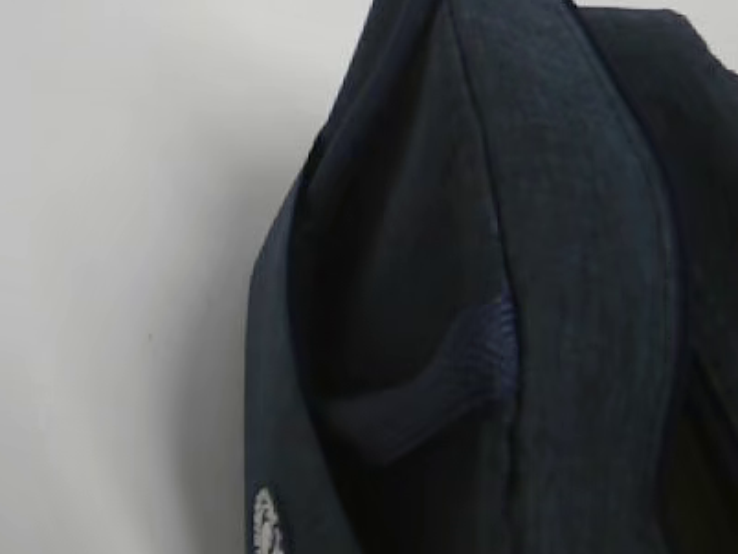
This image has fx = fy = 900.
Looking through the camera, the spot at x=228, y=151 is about 0.438 metres away.
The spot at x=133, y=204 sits 0.409 metres from the camera.
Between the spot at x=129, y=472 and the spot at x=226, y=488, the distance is 0.036 metres.
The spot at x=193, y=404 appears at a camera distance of 0.363 metres.
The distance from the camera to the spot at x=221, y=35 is 0.482 metres.
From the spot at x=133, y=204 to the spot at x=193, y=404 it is 0.102 metres.
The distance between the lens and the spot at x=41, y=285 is 0.377 metres.
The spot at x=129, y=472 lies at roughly 0.344 metres from the camera.
